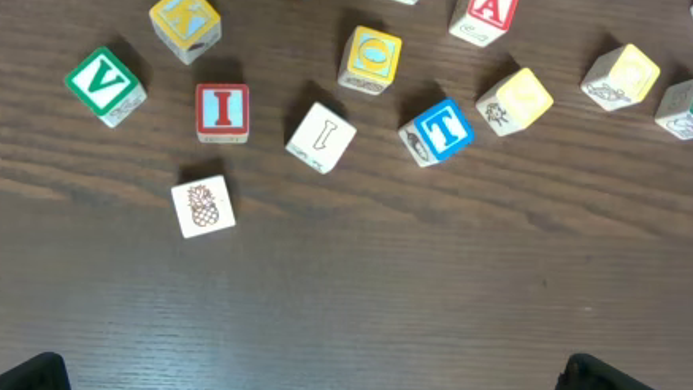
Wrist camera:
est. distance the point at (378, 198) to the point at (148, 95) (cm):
16.1
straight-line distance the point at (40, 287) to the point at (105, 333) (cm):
4.7
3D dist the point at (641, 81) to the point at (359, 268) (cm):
22.8
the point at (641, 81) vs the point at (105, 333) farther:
point at (641, 81)
